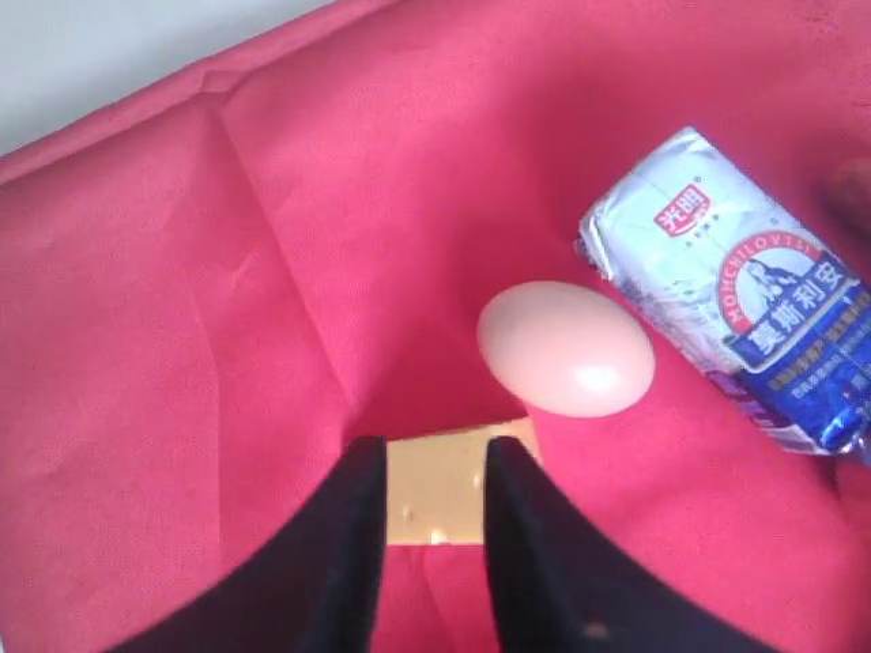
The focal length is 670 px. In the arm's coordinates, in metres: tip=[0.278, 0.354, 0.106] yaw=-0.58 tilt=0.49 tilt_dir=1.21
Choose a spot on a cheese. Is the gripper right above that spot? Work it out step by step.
Cheese: pixel (438, 494)
Going straight down, the gripper lands at: (462, 443)
Gap right in the image ≈ -0.008 m
Gap up in the image ≈ -0.016 m
Image right, in the arm's axes = (cos(yaw), sin(yaw)) = (cos(-0.58), sin(-0.58)) = (0.836, -0.548)
Image up, in the arm's axes = (-sin(yaw), cos(yaw)) = (0.548, 0.836)
Move = gap right × image right + gap up × image up = -0.008 × (0.836, -0.548) + (-0.016) × (0.548, 0.836) = (-0.015, -0.009) m
Target = tip + move = (0.278, 0.354) + (-0.015, -0.009) = (0.263, 0.345) m
Length of the move = √((-0.015)² + (-0.009)²) = 0.017 m
Lined up (within 0.02 m)? 0.017 < 0.02, so yes
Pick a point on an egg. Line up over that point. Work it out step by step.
Egg: pixel (565, 347)
Going straight down, the gripper lands at: (462, 443)
Gap right in the image ≈ 0.032 m
Gap up in the image ≈ 0.031 m
Image right, in the arm's axes = (cos(yaw), sin(yaw)) = (cos(-0.58), sin(-0.58)) = (0.836, -0.548)
Image up, in the arm's axes = (-sin(yaw), cos(yaw)) = (0.548, 0.836)
Move = gap right × image right + gap up × image up = 0.032 × (0.836, -0.548) + 0.031 × (0.548, 0.836) = (0.044, 0.008) m
Target = tip + move = (0.278, 0.354) + (0.044, 0.008) = (0.322, 0.362) m
Length of the move = √(0.044² + 0.008²) = 0.045 m
Lined up before the move (within 0.02 m)? 0.045 ≥ 0.02, so no
